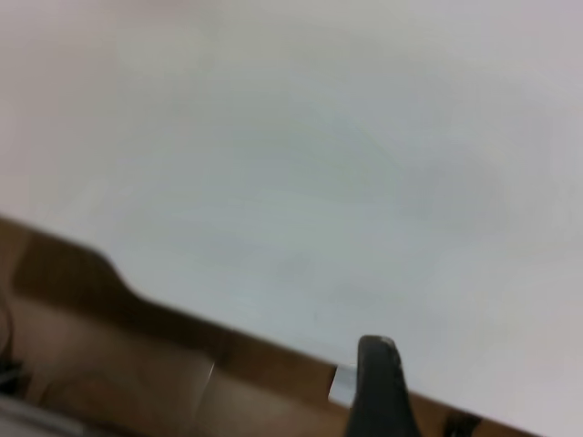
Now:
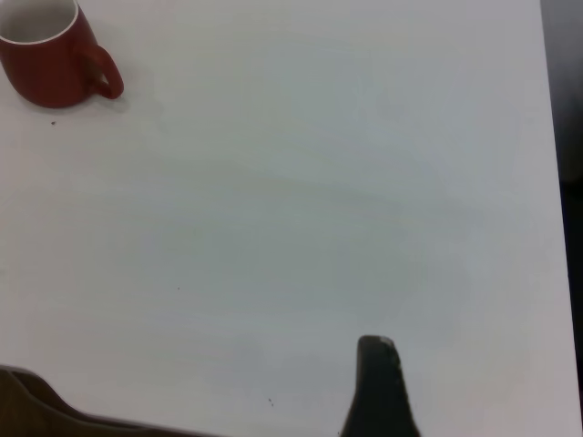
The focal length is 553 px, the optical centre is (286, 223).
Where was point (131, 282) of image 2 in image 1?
[195, 183]
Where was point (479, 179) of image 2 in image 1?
[568, 122]
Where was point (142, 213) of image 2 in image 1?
[211, 114]
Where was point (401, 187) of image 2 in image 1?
[482, 119]
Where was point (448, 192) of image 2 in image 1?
[532, 132]
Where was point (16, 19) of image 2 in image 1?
out of view
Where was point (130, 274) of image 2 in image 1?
[195, 174]
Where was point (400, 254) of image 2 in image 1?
[467, 192]
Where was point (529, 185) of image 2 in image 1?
out of view
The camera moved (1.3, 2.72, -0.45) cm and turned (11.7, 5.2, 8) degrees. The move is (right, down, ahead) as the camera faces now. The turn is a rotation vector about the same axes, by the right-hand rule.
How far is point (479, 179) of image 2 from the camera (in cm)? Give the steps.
In image 1: (568, 122)
Lens distortion: small
Corrected for the turn = (568, 122) rotated by (-11.7, -5.2, -8) degrees = (494, 205)
Disparity in y = 205 - 179 = 26 px
Pixels from centre = 205 - 223 = -18 px
Depth = (focal length * move down - pixels from centre * move ahead) / disparity = (553 * 2.72 - (-18) * (-0.45)) / 26 = (1504.16 - 8.1) / 26 = 1496.06 / 26 = 57.5 cm
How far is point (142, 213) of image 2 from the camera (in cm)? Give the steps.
In image 1: (211, 114)
Lens distortion: small
Corrected for the turn = (211, 114) rotated by (-11.7, -5.2, -8) degrees = (154, 242)
Disparity in y = 242 - 213 = 29 px
Pixels from centre = 242 - 223 = 19 px
Depth = (focal length * move down - pixels from centre * move ahead) / disparity = (553 * 2.72 - 19 * (-0.45)) / 29 = (1504.16 - (-8.55)) / 29 = 1512.71 / 29 = 52.2 cm
